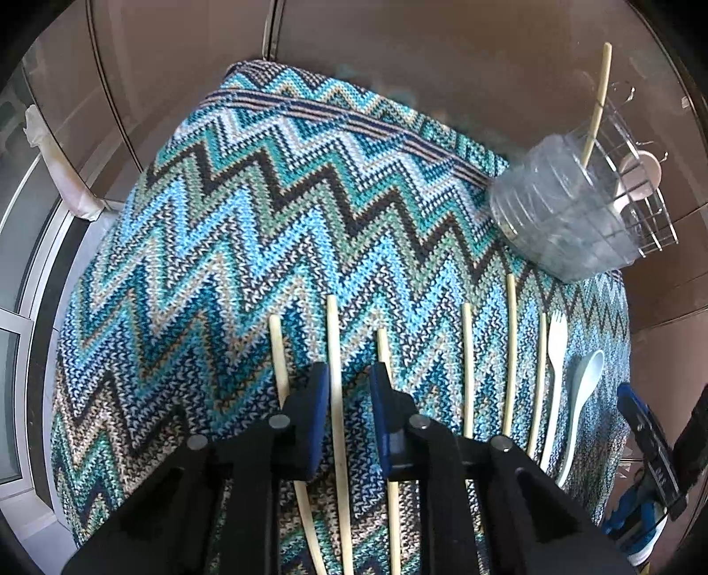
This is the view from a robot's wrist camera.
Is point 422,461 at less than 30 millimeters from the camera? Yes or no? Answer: No.
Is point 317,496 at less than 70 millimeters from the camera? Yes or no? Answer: No.
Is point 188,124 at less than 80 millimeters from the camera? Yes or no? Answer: No.
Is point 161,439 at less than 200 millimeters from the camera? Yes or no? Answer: Yes.
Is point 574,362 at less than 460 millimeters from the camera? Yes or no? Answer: Yes.
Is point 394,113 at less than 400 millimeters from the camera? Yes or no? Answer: Yes.
